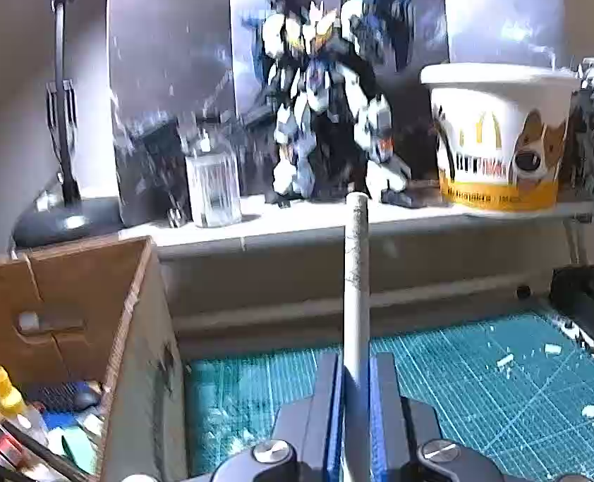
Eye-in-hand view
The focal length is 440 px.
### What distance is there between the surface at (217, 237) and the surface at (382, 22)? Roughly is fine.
Between the surface at (217, 237) and the surface at (382, 22), the distance is 0.27 m.

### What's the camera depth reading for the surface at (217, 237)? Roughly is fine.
By my estimate, the surface at (217, 237) is 0.42 m from the camera.

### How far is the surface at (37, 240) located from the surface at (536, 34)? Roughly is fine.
The Euclidean distance from the surface at (37, 240) to the surface at (536, 34) measures 0.63 m.

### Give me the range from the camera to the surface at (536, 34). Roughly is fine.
The surface at (536, 34) has a depth from the camera of 0.44 m.

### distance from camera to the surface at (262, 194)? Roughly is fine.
The camera's distance to the surface at (262, 194) comes out to 0.54 m.

